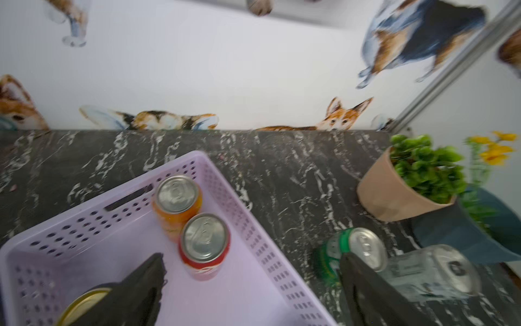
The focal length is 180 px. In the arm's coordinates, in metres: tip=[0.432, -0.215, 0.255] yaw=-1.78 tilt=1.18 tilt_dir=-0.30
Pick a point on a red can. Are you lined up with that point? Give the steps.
Red can: at (204, 245)
Spot straight below the gripper: (218, 302)
Error right in the picture: about -0.031 m
Error up in the picture: about 0.044 m
Picture right, in the arm's axes = (cos(yaw), sin(yaw)) = (cos(-1.78), sin(-1.78)) = (-0.208, -0.978)
Picture up, in the arm's axes = (-sin(yaw), cos(yaw)) = (0.978, -0.208)
Move = error right * picture right + error up * picture up = -0.031 * (-0.208, -0.978) + 0.044 * (0.978, -0.208) = (0.049, 0.021) m
New position = tip + move = (0.432, -0.215) + (0.049, 0.021) = (0.481, -0.194) m
Distance to move = sqrt(0.049^2 + 0.021^2) = 0.053 m
Lined up (within 0.02 m)? 0.053 >= 0.02, so no
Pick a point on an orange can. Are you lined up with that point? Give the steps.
Orange can: at (178, 203)
Spot straight below the gripper: (218, 302)
Error right in the picture: about -0.072 m
Error up in the picture: about 0.089 m
Picture right, in the arm's axes = (cos(yaw), sin(yaw)) = (cos(-1.78), sin(-1.78)) = (-0.208, -0.978)
Picture up, in the arm's axes = (-sin(yaw), cos(yaw)) = (0.978, -0.208)
Move = error right * picture right + error up * picture up = -0.072 * (-0.208, -0.978) + 0.089 * (0.978, -0.208) = (0.102, 0.052) m
New position = tip + move = (0.432, -0.215) + (0.102, 0.052) = (0.534, -0.163) m
Distance to move = sqrt(0.102^2 + 0.052^2) = 0.114 m
Lined up (within 0.02 m)? 0.114 >= 0.02, so no
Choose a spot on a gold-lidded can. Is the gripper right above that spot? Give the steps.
Gold-lidded can: at (84, 303)
Spot straight below the gripper: (218, 302)
Error right in the picture: about -0.129 m
Error up in the picture: about -0.010 m
Picture right, in the arm's axes = (cos(yaw), sin(yaw)) = (cos(-1.78), sin(-1.78)) = (-0.208, -0.978)
Picture up, in the arm's axes = (-sin(yaw), cos(yaw)) = (0.978, -0.208)
Move = error right * picture right + error up * picture up = -0.129 * (-0.208, -0.978) + (-0.010) * (0.978, -0.208) = (0.017, 0.128) m
New position = tip + move = (0.432, -0.215) + (0.017, 0.128) = (0.449, -0.087) m
Distance to move = sqrt(0.017^2 + 0.128^2) = 0.129 m
Lined up (within 0.02 m)? 0.129 >= 0.02, so no
